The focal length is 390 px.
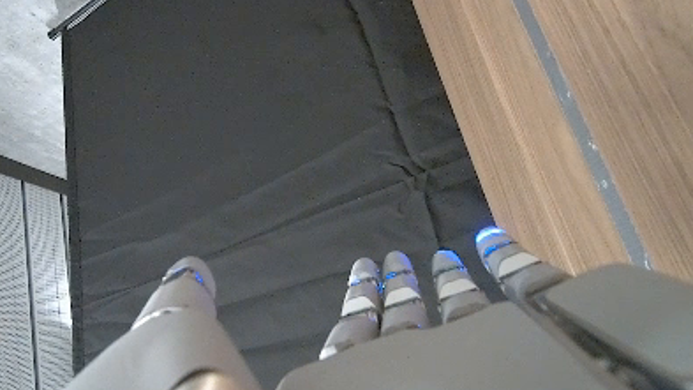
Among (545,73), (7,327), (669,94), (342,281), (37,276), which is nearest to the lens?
(669,94)

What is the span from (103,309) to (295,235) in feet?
1.523

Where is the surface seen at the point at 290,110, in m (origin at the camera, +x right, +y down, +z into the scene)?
(-0.114, -0.148, 0.764)

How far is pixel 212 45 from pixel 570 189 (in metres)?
0.783

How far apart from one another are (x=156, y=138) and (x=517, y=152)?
753 millimetres

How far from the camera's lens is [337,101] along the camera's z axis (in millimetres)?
735

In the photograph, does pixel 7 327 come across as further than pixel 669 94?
Yes

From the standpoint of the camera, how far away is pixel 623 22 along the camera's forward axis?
218 millimetres

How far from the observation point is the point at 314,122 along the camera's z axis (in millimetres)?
741

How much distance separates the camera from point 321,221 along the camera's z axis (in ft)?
2.288

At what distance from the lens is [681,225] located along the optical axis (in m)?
0.215

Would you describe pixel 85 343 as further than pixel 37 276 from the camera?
No

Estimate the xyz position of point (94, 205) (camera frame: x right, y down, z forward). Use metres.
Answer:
(-0.597, 0.022, 0.855)

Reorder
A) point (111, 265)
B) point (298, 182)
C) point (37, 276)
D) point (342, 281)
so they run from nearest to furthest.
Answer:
point (342, 281) → point (298, 182) → point (111, 265) → point (37, 276)

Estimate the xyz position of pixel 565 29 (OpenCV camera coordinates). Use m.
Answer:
(0.130, -0.091, 0.267)

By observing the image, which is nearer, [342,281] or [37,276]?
[342,281]

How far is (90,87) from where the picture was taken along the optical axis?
959 millimetres

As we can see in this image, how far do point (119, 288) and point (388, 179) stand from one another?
0.604 m

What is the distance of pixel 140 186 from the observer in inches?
32.72

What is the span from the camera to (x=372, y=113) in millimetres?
705

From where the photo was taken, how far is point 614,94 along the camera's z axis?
0.238 m

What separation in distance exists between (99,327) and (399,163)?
27.30 inches

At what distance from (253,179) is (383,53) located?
0.317m
